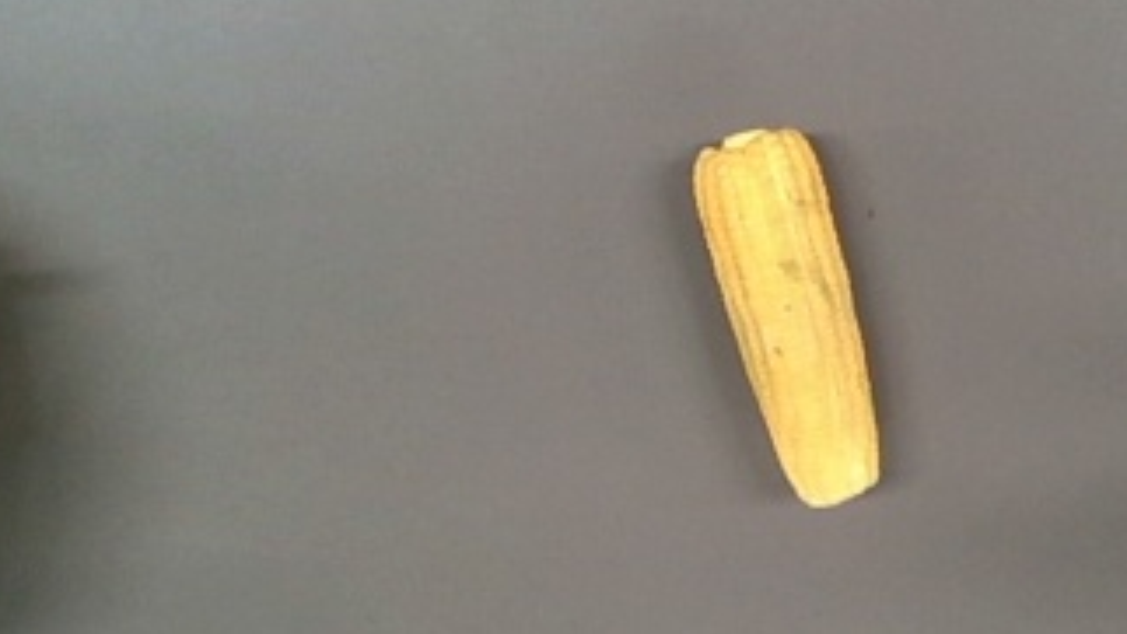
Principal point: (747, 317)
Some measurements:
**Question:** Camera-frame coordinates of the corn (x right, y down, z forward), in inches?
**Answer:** (0.2, -2.0, 20.6)

